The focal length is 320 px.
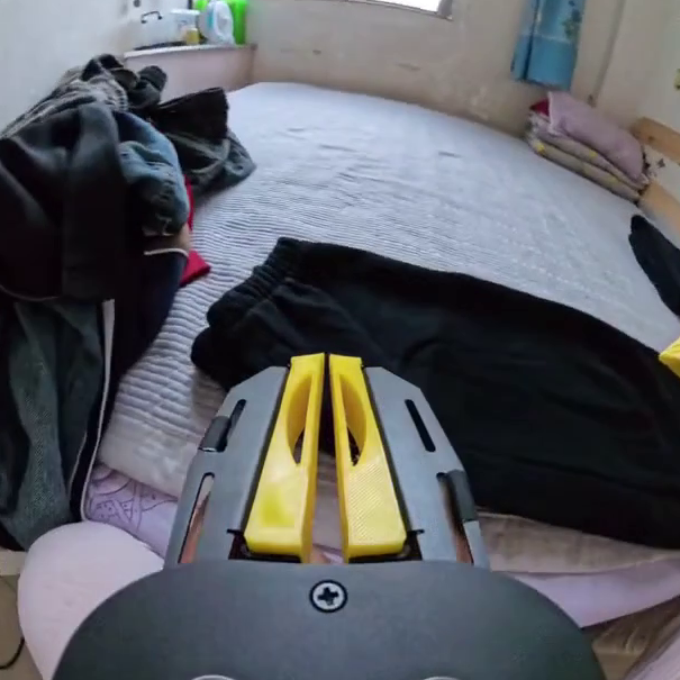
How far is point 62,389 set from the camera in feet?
0.602

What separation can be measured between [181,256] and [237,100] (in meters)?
1.378

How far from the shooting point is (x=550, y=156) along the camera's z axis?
4.571ft

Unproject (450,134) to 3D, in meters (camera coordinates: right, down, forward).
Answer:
(0.506, -0.943, 1.230)

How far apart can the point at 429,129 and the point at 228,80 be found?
1.353 meters

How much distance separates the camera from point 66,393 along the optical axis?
0.612 feet

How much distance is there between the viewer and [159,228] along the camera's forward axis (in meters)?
0.267

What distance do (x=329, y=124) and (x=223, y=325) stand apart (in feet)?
3.525

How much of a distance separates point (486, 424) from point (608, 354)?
0.256 m

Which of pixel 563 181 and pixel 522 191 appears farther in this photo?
pixel 563 181

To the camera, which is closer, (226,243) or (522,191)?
(226,243)

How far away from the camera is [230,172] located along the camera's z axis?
52.7 centimetres

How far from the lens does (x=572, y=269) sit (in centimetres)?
54.5

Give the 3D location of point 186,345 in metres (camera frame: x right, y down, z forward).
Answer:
(-0.151, 0.005, 0.288)

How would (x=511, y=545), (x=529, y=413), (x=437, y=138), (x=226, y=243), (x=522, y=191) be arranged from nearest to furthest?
(x=511, y=545), (x=529, y=413), (x=226, y=243), (x=522, y=191), (x=437, y=138)

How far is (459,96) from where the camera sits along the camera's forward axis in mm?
1693

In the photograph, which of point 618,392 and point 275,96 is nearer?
point 618,392

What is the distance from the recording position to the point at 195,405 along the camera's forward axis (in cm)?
25.6

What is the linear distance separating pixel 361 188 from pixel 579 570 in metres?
0.683

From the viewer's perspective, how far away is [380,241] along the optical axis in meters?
0.458

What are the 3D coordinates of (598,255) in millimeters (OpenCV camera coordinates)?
(671, -223, 645)

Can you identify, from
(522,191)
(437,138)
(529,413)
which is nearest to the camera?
(529,413)

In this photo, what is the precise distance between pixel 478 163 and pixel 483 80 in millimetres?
1385
